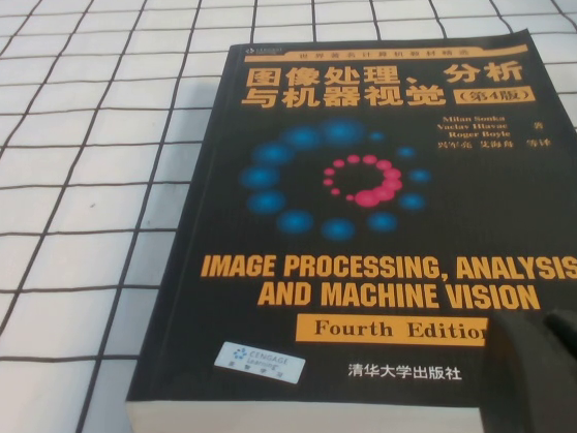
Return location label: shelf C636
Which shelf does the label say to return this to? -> Shelf C636
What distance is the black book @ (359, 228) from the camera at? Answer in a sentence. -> From where the picture was taken, the black book @ (359, 228) is about 0.279 metres away.
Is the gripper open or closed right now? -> It's not possible to tell, because only a dark, blurry part shows at the lower right.
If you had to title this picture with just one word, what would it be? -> Textbook
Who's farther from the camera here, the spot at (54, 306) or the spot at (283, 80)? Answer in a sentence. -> Between the spot at (54, 306) and the spot at (283, 80), the more distant from the lens is the spot at (283, 80).
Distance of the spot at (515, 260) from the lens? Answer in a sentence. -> From where the picture was taken, the spot at (515, 260) is about 0.255 metres away.
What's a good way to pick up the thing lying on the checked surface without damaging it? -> Hold it firmly across its closed spine so the covers don't flap open and the pages don't bend.
